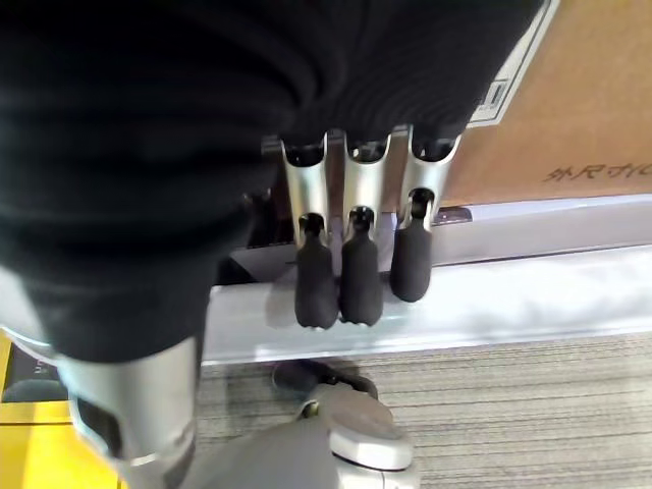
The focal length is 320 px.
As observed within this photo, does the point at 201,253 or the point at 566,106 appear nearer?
the point at 201,253

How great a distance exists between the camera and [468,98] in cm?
8.6

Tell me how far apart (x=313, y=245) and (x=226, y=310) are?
5.0 centimetres

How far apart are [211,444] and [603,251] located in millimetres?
661

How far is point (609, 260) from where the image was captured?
0.121 m

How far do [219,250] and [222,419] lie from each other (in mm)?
643

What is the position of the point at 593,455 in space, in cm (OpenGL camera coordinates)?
(48.8, -33.7, -55.0)

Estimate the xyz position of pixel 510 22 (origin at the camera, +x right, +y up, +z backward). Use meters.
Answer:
(0.041, 0.049, -0.066)

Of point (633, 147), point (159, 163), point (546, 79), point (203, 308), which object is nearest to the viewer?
point (159, 163)

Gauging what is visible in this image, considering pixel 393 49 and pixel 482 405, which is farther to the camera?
pixel 482 405

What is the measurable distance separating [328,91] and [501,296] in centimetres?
10.2

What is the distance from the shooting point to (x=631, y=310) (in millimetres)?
122

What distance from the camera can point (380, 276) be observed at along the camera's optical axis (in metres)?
0.127

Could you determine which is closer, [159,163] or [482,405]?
[159,163]

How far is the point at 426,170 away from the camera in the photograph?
4.54 inches

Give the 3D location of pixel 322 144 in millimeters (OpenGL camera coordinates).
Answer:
(4, 38, -105)

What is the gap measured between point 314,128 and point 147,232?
0.194ft

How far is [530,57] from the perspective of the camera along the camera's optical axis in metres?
0.094

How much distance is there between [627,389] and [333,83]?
78.9 centimetres

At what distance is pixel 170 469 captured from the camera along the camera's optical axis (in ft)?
0.259

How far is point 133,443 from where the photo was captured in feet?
0.226

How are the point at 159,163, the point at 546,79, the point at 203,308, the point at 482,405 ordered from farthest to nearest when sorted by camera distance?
the point at 482,405 > the point at 546,79 > the point at 203,308 > the point at 159,163

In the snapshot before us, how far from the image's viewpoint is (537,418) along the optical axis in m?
0.569
